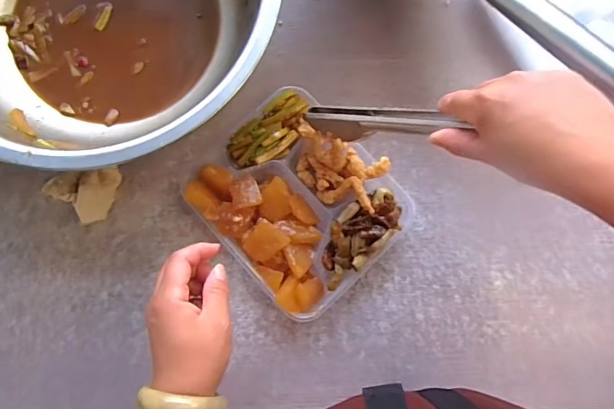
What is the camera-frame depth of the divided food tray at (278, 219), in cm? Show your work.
Edge pixels: (232, 135), (367, 272)
Physical size across the view ≈ 21.2 cm
Size in the image = sqrt((367 - 232)^2 + (272 - 135)^2) = 192 px
Focal length ≈ 450 px
Depth = focal length * physical size / size in the image = 450 * 21.2 / 192 = 49.7 cm
